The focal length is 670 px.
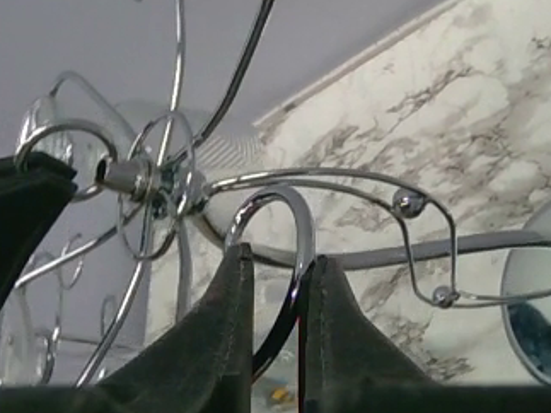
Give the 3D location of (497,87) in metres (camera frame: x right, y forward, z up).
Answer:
(0.185, 0.544, 0.099)

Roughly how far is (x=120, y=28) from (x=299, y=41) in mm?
186

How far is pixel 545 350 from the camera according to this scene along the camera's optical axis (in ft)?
1.452

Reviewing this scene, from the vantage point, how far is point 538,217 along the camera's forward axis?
1.571ft

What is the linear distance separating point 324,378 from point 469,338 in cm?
45.6

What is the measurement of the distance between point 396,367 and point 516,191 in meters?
0.454

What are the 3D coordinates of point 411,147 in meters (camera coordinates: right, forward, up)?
(0.126, 0.610, 0.054)

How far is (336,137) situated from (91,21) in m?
0.279

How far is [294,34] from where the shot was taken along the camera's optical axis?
69.7cm

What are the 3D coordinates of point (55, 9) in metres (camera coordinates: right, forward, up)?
(-0.218, 0.671, 0.196)

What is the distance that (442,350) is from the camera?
20.65 inches

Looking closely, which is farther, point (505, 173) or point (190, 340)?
point (505, 173)

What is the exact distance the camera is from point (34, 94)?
2.697 feet

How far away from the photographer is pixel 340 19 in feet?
2.194

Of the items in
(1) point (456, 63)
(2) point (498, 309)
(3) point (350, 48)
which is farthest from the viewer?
(3) point (350, 48)

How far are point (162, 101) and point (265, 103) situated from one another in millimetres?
126

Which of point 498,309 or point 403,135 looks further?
point 403,135

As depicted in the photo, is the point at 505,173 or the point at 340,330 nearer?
the point at 340,330

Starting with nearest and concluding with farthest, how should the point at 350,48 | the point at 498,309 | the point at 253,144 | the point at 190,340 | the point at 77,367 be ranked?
the point at 190,340 < the point at 498,309 < the point at 350,48 < the point at 253,144 < the point at 77,367

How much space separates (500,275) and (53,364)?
0.650 meters

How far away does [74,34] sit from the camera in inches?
27.89

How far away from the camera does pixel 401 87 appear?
642 mm

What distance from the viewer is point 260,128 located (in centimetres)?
84.1
